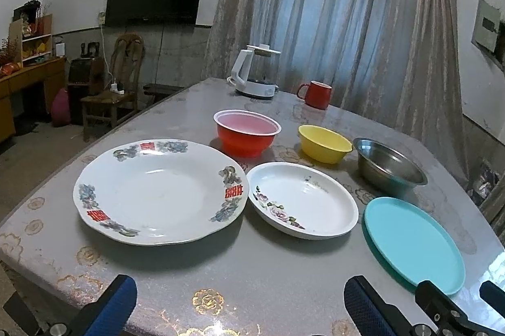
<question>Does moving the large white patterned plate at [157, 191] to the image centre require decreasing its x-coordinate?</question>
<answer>No</answer>
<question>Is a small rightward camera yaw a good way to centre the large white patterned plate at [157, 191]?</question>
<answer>No</answer>
